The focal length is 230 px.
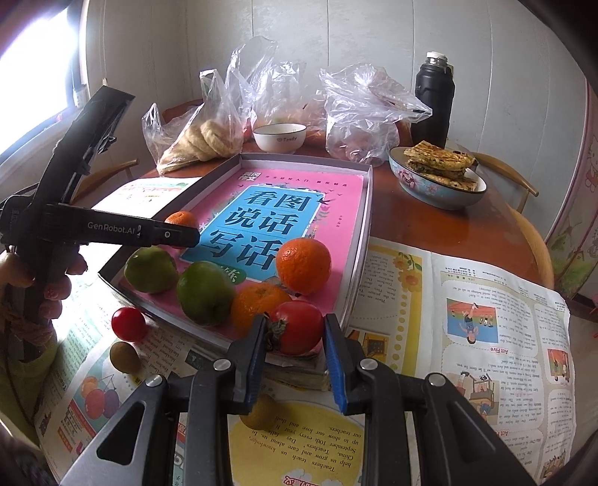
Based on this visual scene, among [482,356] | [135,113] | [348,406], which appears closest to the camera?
[348,406]

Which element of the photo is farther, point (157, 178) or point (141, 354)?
point (157, 178)

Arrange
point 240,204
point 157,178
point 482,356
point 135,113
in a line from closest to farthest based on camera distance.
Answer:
point 482,356 < point 240,204 < point 157,178 < point 135,113

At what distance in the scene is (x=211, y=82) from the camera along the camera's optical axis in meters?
0.31

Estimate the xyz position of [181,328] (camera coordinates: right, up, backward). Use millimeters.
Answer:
(-73, -43, -129)

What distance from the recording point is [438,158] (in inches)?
10.85

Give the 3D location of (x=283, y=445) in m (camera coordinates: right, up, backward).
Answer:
(-0.008, -0.113, -0.108)

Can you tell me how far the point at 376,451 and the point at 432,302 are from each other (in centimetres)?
17.7

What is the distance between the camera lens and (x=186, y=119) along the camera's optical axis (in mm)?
369

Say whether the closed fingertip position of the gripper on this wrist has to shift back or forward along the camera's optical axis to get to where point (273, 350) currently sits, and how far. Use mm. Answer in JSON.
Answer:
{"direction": "back", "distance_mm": 19}

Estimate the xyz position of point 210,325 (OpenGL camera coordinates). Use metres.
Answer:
(-0.059, -0.044, -0.146)

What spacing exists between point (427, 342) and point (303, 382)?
105mm

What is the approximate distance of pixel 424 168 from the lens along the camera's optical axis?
0.952 feet

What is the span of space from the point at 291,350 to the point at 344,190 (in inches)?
10.04

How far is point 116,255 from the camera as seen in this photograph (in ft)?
0.60

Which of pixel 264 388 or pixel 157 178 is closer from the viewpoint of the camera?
pixel 264 388

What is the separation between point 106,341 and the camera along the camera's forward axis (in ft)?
0.50

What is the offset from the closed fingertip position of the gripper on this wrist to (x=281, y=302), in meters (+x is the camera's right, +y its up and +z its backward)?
(-0.010, 0.012, -0.008)

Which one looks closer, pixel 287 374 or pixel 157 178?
pixel 287 374

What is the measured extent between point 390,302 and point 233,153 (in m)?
0.44

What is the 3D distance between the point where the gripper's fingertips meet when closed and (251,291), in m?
0.04

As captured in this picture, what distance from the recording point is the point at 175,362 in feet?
0.48

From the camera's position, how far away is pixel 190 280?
0.477 feet

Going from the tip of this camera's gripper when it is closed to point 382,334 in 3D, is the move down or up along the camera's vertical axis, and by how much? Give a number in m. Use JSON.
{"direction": "down", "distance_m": 0.020}

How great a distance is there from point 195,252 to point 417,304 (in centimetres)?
22.2

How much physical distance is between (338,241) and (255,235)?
0.281ft

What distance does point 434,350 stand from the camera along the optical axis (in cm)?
14.9
